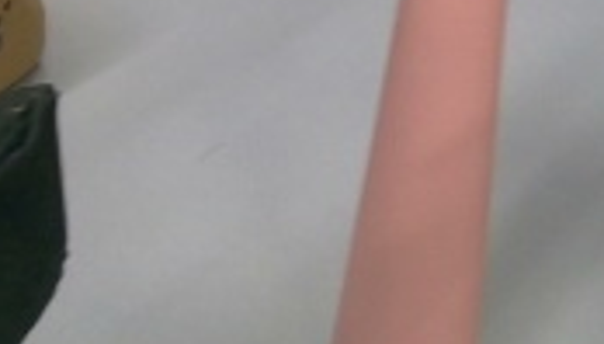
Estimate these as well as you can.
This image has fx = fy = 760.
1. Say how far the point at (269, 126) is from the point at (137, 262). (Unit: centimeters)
Roughly 7.1 cm.
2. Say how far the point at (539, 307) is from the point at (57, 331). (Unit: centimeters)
Roughly 14.5 cm.
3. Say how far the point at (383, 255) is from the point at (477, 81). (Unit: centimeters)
Roughly 3.7 cm.
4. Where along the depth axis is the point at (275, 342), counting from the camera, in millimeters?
Close to 223 mm.
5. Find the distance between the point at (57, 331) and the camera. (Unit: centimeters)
The depth is 21.6 cm.
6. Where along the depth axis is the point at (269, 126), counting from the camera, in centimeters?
Roughly 27.4 cm.
